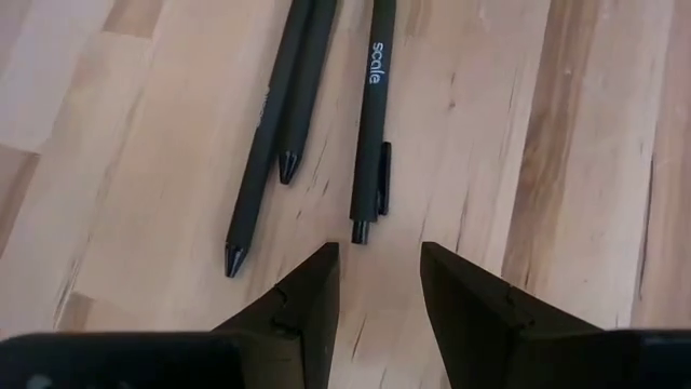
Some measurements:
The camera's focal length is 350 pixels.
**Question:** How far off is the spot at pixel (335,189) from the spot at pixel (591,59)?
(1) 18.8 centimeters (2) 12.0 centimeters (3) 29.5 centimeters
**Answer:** (2)

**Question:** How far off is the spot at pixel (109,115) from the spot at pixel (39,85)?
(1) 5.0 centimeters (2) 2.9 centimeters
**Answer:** (1)

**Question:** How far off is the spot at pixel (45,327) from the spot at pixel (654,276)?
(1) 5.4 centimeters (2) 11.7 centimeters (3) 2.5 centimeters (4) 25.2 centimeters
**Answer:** (4)

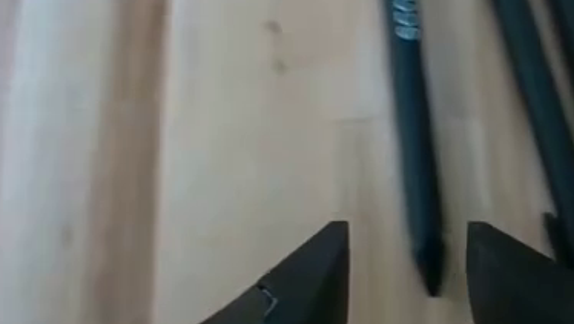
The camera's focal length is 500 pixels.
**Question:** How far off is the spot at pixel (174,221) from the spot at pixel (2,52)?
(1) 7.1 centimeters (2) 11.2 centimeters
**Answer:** (1)

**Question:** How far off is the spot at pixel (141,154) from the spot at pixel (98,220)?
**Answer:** 2.0 centimeters.

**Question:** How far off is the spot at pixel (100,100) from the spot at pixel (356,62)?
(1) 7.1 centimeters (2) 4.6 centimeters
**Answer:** (1)

